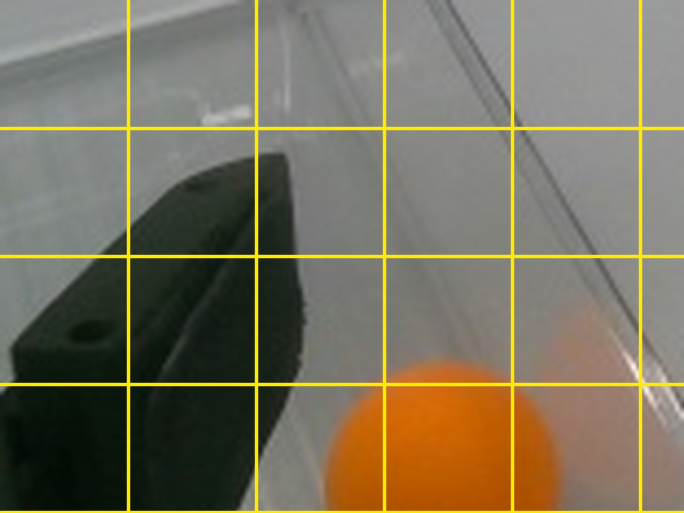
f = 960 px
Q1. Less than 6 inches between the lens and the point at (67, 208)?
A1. No

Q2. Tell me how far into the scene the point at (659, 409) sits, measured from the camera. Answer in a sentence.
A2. By my estimate, the point at (659, 409) is 4.7 inches from the camera.

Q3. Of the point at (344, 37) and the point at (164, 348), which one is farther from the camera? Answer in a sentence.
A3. Between the point at (164, 348) and the point at (344, 37), the greater distance from the camera belongs to the point at (344, 37).

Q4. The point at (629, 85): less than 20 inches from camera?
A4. Yes

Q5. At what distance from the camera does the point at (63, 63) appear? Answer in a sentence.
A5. The depth at the point at (63, 63) is 9.9 inches.

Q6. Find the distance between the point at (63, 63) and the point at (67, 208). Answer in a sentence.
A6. Between the point at (63, 63) and the point at (67, 208), the distance is 1.7 inches.

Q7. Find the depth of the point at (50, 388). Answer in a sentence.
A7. The estimated depth of the point at (50, 388) from the camera is 2.8 inches.

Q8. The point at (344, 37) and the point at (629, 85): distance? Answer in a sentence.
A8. The point at (629, 85) lies at a distance from the point at (344, 37) of about 3.0 inches.

